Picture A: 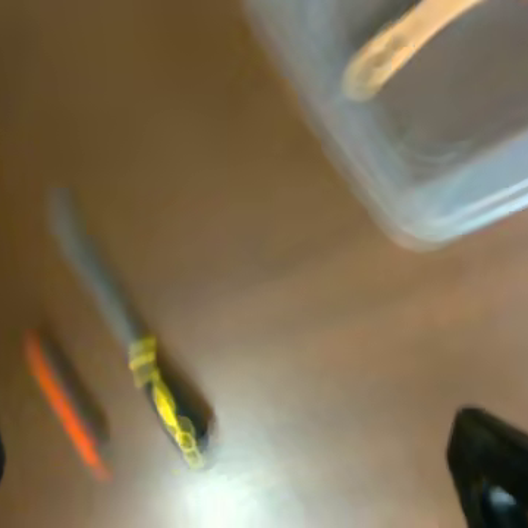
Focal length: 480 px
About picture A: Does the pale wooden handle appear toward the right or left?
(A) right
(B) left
A
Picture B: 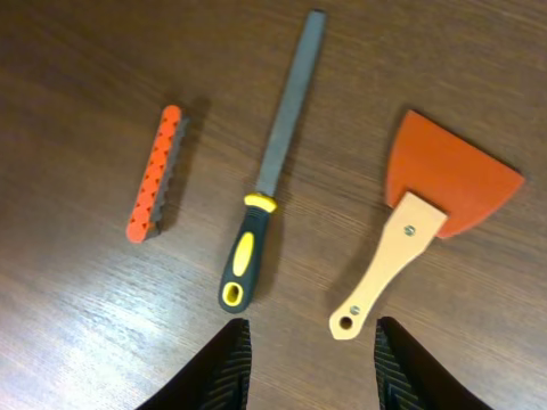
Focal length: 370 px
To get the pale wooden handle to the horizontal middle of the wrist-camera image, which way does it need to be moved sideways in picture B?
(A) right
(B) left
B
